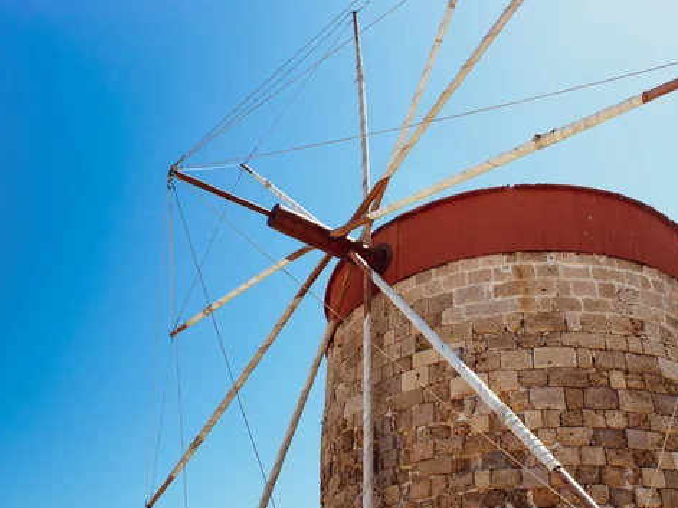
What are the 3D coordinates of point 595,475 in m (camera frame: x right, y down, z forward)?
(2.27, 1.96, 6.60)

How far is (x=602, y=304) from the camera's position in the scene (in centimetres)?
753

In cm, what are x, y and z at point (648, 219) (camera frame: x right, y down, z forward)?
(346, -39, 833)

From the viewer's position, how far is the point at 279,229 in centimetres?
862

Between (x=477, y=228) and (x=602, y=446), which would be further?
(x=477, y=228)

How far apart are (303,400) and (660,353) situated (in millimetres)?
4032

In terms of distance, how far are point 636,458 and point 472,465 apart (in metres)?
1.47

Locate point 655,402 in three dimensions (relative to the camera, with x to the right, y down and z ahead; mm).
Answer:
(3009, 1409, 7064)

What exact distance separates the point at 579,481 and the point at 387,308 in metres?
2.86

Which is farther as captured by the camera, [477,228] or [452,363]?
[477,228]

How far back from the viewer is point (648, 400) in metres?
7.05

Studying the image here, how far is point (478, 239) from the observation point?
8083mm

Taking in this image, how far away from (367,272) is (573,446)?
289cm

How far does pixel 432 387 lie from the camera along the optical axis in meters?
7.58

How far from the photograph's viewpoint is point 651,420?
22.8 feet

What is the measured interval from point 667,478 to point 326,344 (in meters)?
4.14

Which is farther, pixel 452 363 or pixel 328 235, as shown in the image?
pixel 328 235

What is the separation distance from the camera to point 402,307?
24.6ft

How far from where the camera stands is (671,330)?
303 inches

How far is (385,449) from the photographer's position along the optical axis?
7694 mm

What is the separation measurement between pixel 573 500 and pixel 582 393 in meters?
1.02
